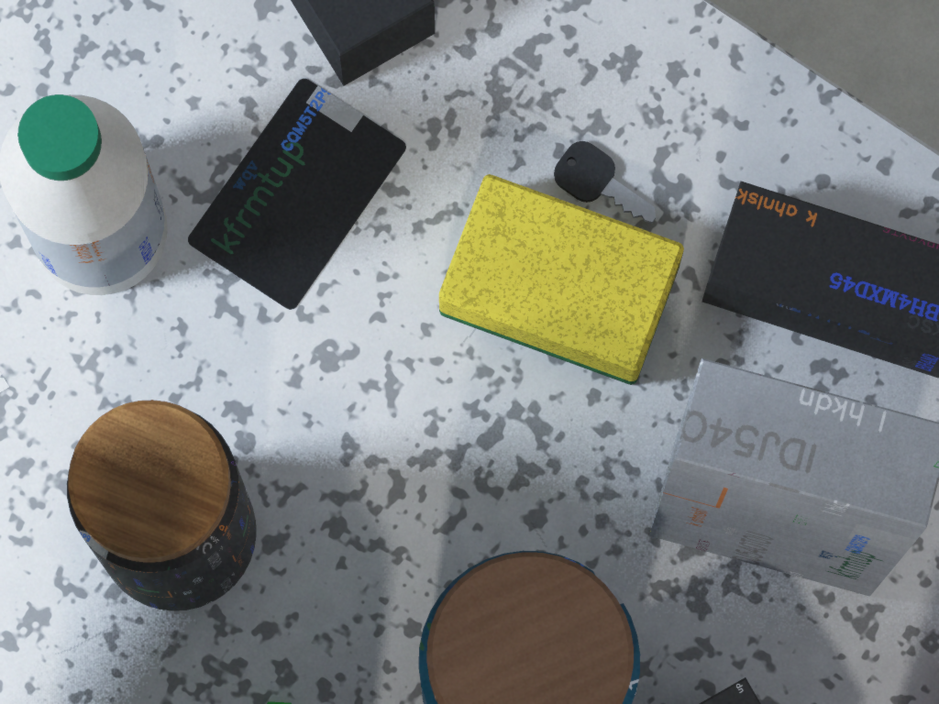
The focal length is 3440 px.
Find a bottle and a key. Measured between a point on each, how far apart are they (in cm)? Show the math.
Bottle: pixel (83, 193), depth ≈ 130.1 cm
Key: pixel (597, 180), depth ≈ 142.5 cm
Gap in the image plane ≈ 19.9 cm
Depth gap = 142.5 - 130.1 = 12.4 cm
Straight-line distance = √(gap in the image plane² + depth gap²) = √(19.9² + 12.4²) = 23.4 cm
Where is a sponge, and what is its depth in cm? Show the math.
Location: (559, 279)
Edge pixels: (458, 242), (660, 316)
Apparent size = √((660 - 458)² + (316 - 242)²) = 215 px
Real size ≈ 8.7 cm
Distance = focal length × real size / apparent size = 3440 × 8.7 / 215 = 139.2 cm
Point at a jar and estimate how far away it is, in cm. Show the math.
Location: (161, 504)
Edge pixels: (93, 551), (233, 458)
Apparent size = √((233 - 93)² + (551 - 458)²) = 168 px
Real size ≈ 6.3 cm
Distance = focal length × real size / apparent size = 3440 × 6.3 / 168 = 129.0 cm
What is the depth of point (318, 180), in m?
1.43
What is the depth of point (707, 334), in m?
1.42
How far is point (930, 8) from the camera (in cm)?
234.5
